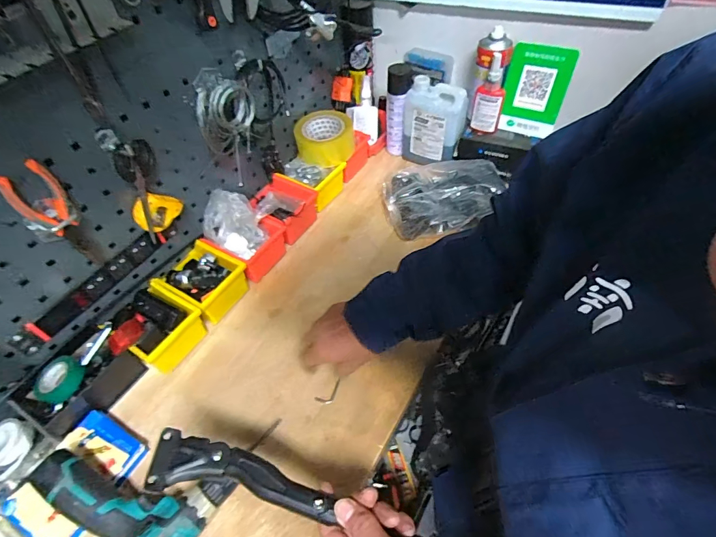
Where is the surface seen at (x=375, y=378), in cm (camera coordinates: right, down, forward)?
(2.6, 16.6, 61.0)

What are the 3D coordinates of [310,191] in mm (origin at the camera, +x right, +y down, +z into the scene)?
(-94, -151, 788)

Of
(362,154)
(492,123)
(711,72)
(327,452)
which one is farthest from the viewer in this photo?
(362,154)

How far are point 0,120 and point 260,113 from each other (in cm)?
42.7

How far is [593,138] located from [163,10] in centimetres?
55.8

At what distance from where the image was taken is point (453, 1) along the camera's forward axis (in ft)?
2.49

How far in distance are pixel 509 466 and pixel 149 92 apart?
2.059 ft

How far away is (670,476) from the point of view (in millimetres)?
192

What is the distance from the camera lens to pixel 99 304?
619 mm

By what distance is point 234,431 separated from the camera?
571 mm

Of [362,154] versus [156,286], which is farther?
[362,154]

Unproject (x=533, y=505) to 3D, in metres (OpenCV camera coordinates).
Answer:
(0.112, 0.152, 0.261)

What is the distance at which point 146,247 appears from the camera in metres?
0.66

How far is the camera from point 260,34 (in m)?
0.68

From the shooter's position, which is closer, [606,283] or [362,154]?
[606,283]

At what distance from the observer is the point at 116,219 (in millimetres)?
595

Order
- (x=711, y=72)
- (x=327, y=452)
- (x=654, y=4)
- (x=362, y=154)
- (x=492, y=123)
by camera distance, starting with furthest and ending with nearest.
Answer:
(x=362, y=154) > (x=492, y=123) > (x=654, y=4) > (x=327, y=452) > (x=711, y=72)

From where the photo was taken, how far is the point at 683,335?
0.656ft

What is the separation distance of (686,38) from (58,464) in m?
1.06

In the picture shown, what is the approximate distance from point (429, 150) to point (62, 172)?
664mm

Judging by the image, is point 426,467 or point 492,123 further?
point 492,123

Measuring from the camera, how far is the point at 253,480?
1.289ft

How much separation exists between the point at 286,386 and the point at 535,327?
0.41 meters
